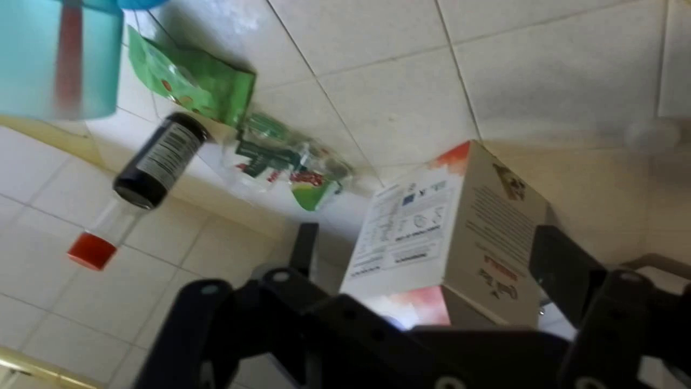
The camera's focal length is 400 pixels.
How far from the camera would you say the surface at 483,17 is? Answer in centimetres. Leave out the unit.
Answer: 23.2
how much behind the surface at 622,43 is the surface at 529,307
Answer in centimetres. Leave out the unit.
Answer: 6.5
How far from the camera would you say the surface at 176,289 is? Answer in centimetres. Leave out the unit.
Answer: 53.5
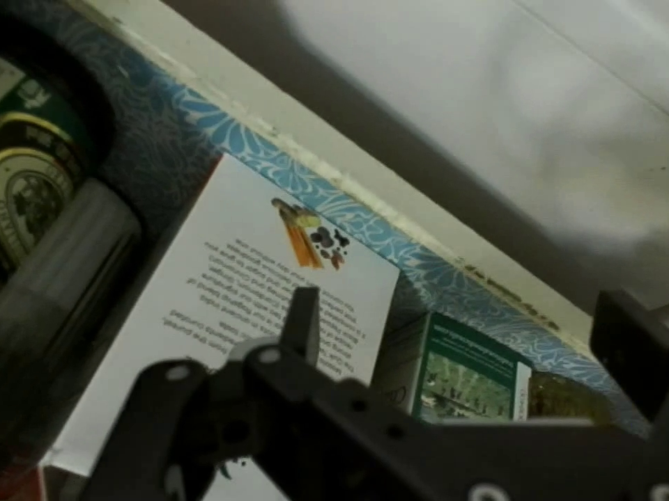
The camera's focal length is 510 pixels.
How far from the camera would you say the surface at 424,179 is? Answer in centimetres. Leave out the unit.
Answer: 33.7
how much behind the surface at 331,382 is the surface at 317,197
Answer in centimetres. Leave out the unit.
Answer: 12.1
How far from the camera would you say the surface at 612,216 is? Answer in centimetres. Leave out the unit.
Answer: 31.5
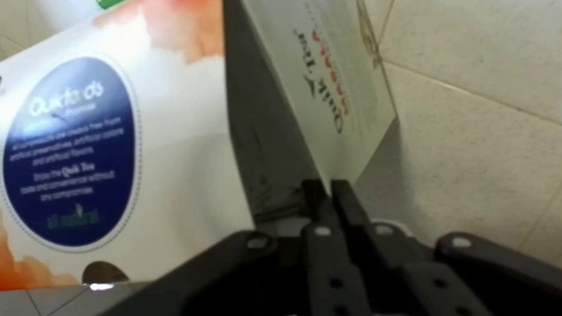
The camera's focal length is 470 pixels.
How far from the camera would you say the surface at 280,21 is? Answer in centimetres. Leave out the unit.
Answer: 14.7
how much behind the surface at 316,145 is the surface at 520,91
Answer in centimetres. Leave out the unit.
Answer: 8.3
How far from the camera would you say the surface at 139,45 is? Answer in centimetres. Leave out the unit.
Answer: 13.9
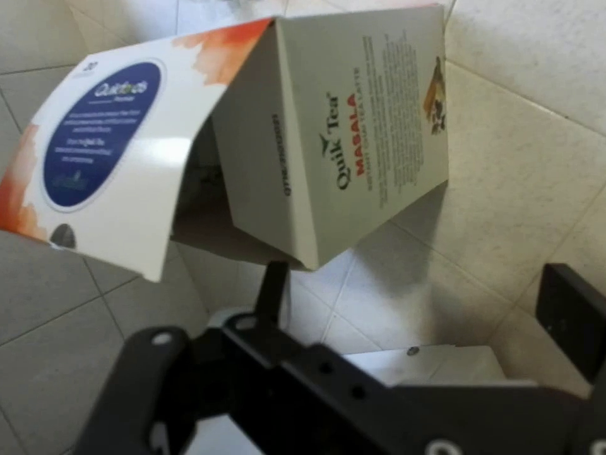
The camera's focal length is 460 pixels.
How far from the camera would you say the surface at 288,37 is? Answer in centimetres. Leave out the unit.
Answer: 15.7
how much behind the surface at 423,192 is the surface at 55,339
Answer in centimetres. Leave out the unit.
Answer: 17.7
How far from the camera would you say the surface at 583,415 is? Answer in centimetres. Leave out the unit.
Answer: 7.4
